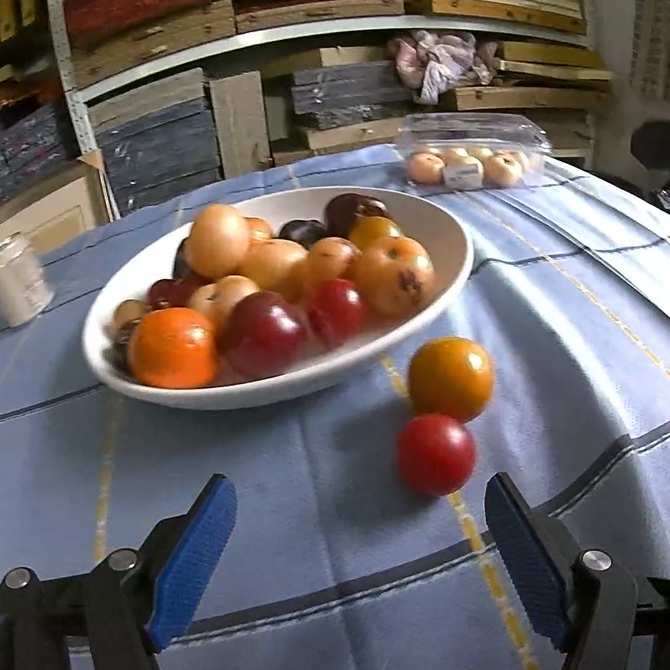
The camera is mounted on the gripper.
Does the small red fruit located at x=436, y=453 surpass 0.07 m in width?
No
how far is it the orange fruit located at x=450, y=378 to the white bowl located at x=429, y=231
About 0.152 m
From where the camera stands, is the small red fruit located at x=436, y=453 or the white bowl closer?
The small red fruit
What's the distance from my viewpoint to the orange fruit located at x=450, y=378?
About 0.153 m
